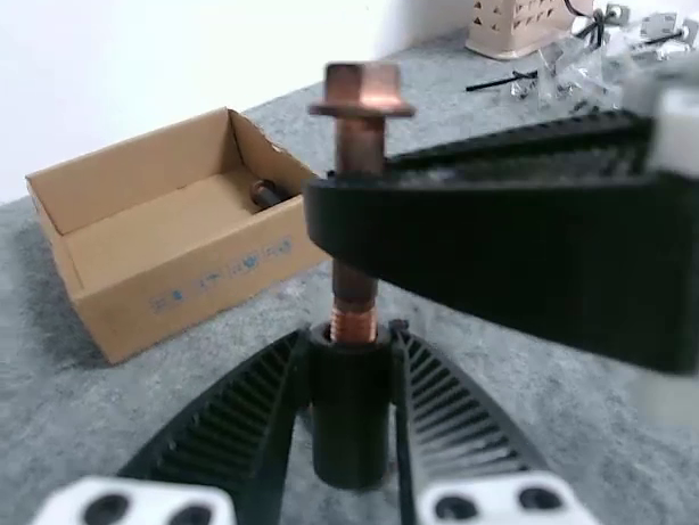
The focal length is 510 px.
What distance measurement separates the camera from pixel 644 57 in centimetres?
48.7

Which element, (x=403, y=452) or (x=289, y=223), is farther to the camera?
(x=289, y=223)

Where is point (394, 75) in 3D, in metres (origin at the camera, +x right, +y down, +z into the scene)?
(0.008, -0.035, 0.097)

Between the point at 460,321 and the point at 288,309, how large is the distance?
0.10 m

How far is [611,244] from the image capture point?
0.201 ft

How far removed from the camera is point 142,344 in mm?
281

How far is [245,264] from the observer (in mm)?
293

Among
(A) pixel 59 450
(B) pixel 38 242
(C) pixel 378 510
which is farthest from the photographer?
(B) pixel 38 242

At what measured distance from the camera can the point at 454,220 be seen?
7.5cm

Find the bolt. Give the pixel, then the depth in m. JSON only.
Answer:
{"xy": [356, 147], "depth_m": 0.099}

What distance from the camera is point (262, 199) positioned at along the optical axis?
365mm

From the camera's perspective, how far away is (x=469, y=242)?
7.4 cm

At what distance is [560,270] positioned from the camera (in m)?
0.07

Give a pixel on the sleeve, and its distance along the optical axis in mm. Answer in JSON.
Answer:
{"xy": [348, 425], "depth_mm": 121}

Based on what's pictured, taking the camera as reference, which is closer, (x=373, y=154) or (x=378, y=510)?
(x=373, y=154)

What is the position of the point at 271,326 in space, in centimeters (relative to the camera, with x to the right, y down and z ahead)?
(-4.4, 3.6, 29.2)

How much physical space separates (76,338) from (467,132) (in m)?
0.34

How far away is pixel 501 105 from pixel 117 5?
334 mm
